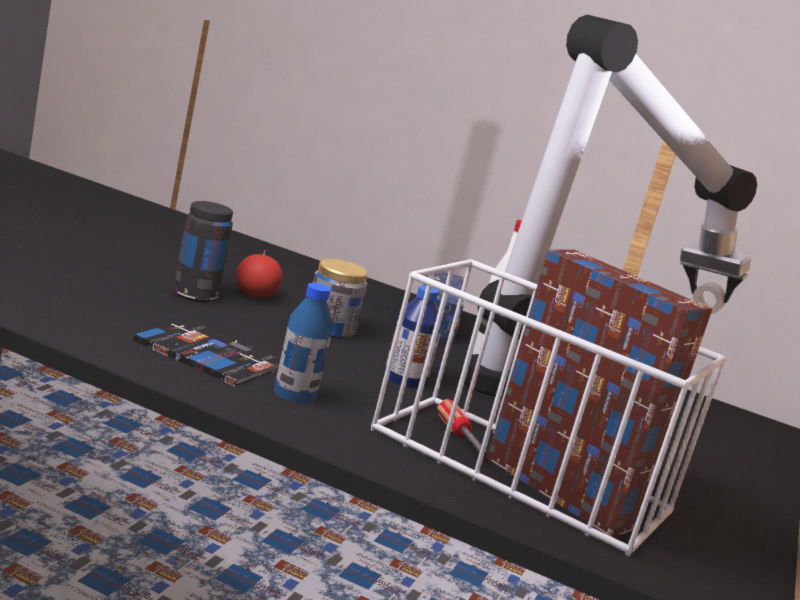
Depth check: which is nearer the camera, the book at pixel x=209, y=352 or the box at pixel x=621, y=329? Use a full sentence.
The nearer to the camera, of the book at pixel x=209, y=352 and the box at pixel x=621, y=329, is the box.

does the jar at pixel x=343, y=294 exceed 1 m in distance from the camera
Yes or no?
Yes.

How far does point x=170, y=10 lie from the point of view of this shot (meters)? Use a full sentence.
The scene depth at point x=170, y=10 is 4.56 m.

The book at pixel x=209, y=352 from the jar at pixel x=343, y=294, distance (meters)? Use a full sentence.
The vector from the book at pixel x=209, y=352 to the jar at pixel x=343, y=294 has a length of 0.26 m.

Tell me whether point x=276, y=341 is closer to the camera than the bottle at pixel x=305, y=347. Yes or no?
No.

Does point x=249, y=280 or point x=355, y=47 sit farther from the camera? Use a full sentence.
Of point x=249, y=280 and point x=355, y=47, the one with the larger depth is point x=355, y=47.

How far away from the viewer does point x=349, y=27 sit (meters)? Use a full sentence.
From where the picture was taken, point x=349, y=27 is about 4.46 m away.

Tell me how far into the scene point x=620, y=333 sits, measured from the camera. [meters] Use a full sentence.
In this image, the depth of point x=620, y=333 is roughly 1.20 m.

